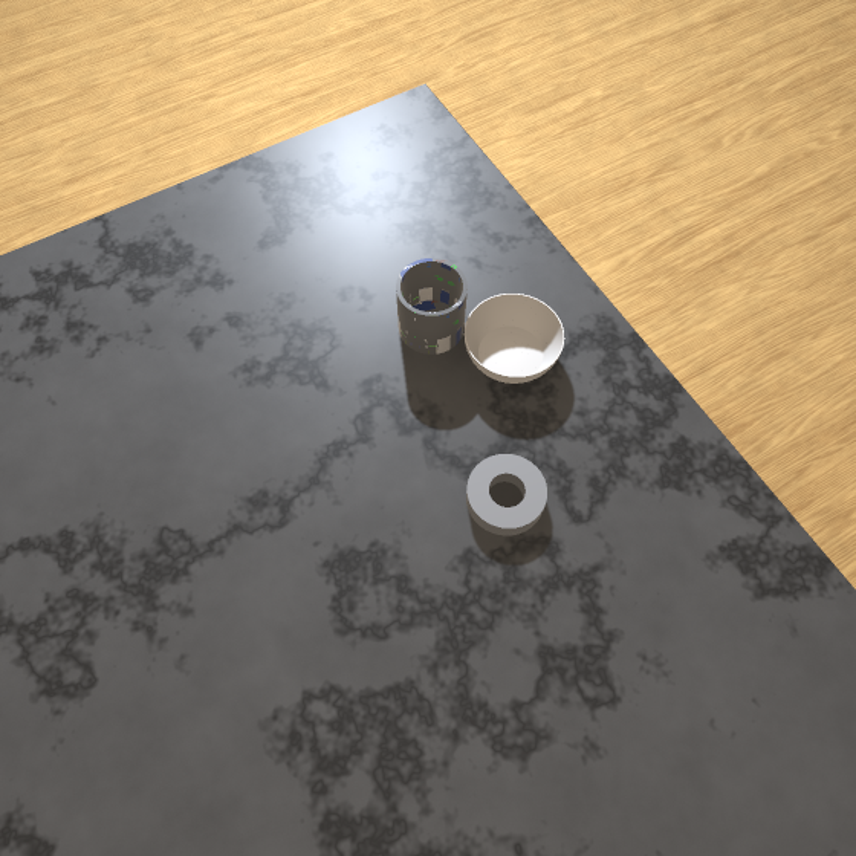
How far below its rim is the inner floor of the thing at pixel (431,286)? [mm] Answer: 61 millimeters
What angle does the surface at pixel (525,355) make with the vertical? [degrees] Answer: 90 deg
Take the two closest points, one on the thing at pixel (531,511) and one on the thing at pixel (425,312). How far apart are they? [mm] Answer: 127 millimeters
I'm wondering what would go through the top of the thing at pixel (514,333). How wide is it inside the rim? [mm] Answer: 92 millimeters
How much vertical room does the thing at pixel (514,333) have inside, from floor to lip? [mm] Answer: 33 millimeters
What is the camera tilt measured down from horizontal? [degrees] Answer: 63 deg
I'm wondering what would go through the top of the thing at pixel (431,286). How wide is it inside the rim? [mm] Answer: 58 millimeters
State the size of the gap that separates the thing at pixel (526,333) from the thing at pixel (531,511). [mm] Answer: 71 millimeters
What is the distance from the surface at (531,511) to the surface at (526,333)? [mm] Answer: 194 millimeters
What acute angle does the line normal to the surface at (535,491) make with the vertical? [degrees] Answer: 0 deg
